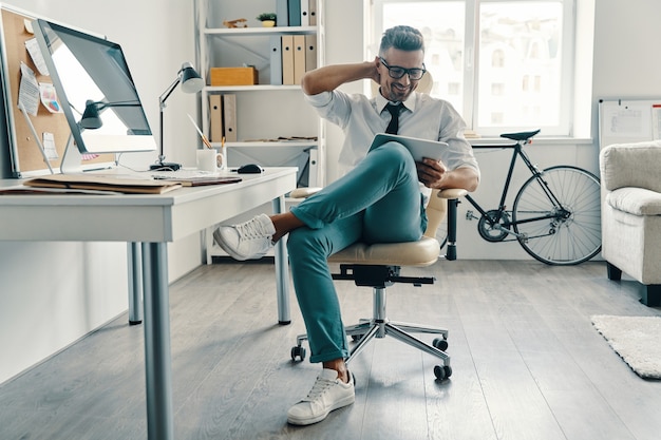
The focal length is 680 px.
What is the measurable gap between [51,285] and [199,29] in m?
2.20

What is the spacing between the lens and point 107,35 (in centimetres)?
286

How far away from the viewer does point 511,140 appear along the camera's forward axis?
420 centimetres

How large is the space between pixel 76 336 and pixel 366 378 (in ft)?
3.75

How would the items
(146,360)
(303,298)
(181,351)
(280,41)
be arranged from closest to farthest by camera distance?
(146,360), (303,298), (181,351), (280,41)

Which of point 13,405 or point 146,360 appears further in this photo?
point 13,405

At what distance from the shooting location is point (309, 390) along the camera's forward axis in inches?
78.5

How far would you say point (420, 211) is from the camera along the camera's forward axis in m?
2.17

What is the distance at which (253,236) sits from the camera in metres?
1.86

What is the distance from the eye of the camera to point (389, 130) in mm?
2451

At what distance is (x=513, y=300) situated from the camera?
3.18 metres

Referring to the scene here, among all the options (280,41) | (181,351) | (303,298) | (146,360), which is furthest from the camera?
(280,41)

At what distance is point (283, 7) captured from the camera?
13.2 feet

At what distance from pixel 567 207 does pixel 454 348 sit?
212 centimetres

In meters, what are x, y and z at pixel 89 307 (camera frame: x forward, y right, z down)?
(2.66, -0.94, 0.34)

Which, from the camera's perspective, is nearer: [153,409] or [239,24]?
[153,409]

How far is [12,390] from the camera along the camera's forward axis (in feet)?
6.72

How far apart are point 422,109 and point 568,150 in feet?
6.84

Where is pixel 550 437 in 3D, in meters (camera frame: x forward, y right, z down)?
(1.70, 0.55, 0.54)

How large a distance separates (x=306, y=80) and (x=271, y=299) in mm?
1192

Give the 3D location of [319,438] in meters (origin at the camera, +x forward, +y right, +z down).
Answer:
(1.71, -0.03, 0.55)

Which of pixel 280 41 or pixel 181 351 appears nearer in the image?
pixel 181 351

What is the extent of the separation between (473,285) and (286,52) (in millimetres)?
1730
